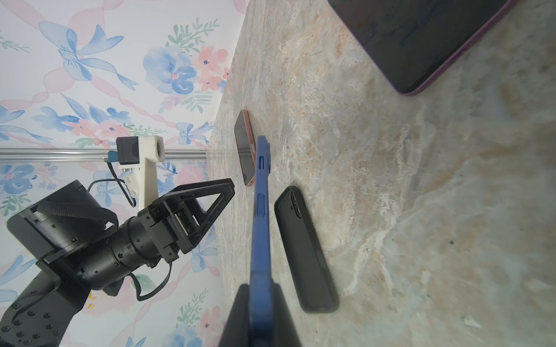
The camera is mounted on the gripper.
Ranking the spot at pixel column 406, row 233 and the spot at pixel column 265, row 74 by depth, the farther comes out as the spot at pixel column 265, row 74.
The photo places the spot at pixel column 491, row 78 at a depth of 132 mm.
The estimated distance from the spot at pixel column 406, row 233 to the spot at pixel column 113, row 76 is 701 mm.
For the spot at pixel column 322, row 336 versus the spot at pixel column 24, row 131, closer to the camera is the spot at pixel column 322, row 336.
Seen from the camera, the spot at pixel column 113, row 76 lies at a depth of 522 mm.
